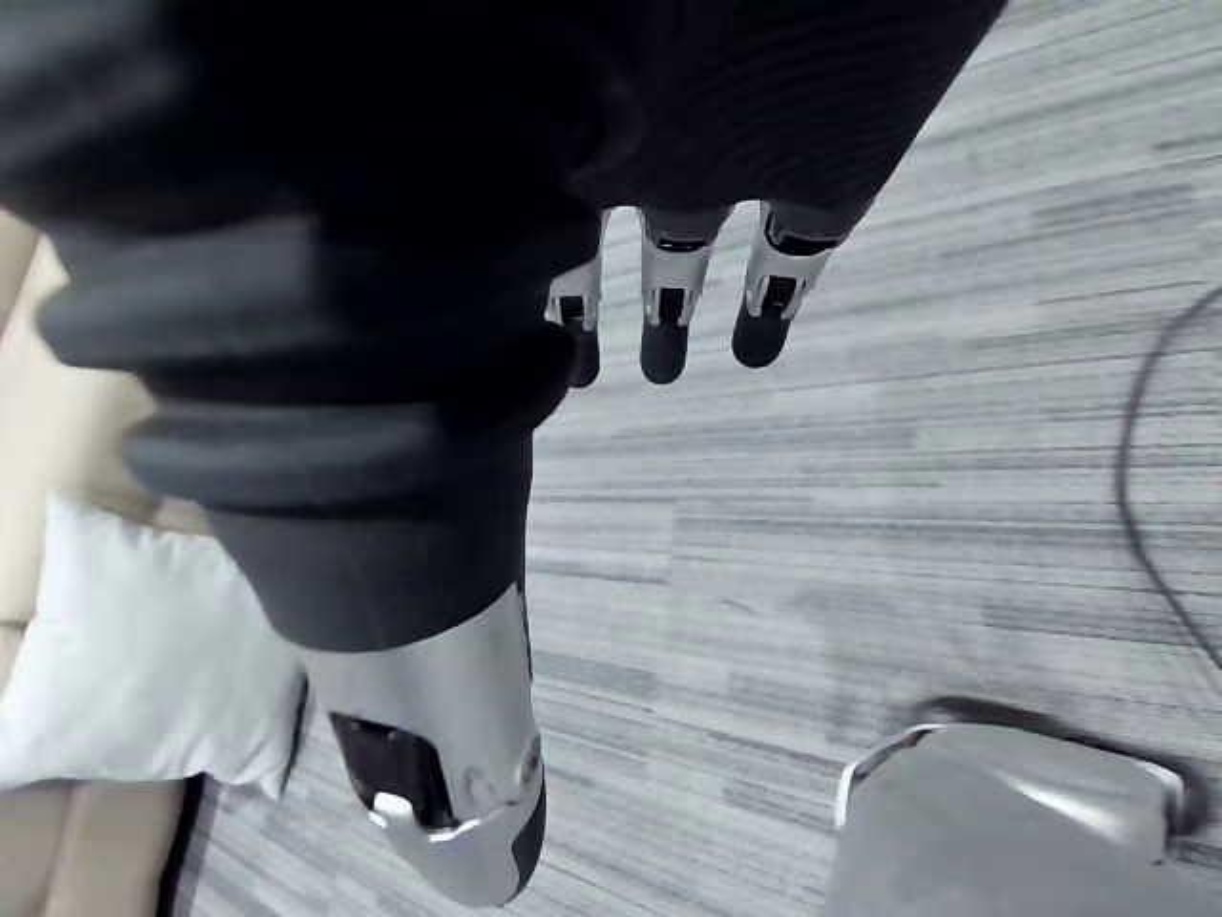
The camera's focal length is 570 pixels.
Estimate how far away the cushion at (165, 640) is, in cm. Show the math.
Actual size ≈ 36.7 cm
Endpoints: (132, 780), (191, 535)
Apparent size = √((191 − 132)² + (780 − 535)²) = 252 px
Distance from the camera = focal length × actual size ÷ apparent size = 570 × 36.7 ÷ 252 = 83.0 cm
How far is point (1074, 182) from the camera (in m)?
0.584
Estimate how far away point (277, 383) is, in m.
0.049
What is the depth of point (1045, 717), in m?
0.487
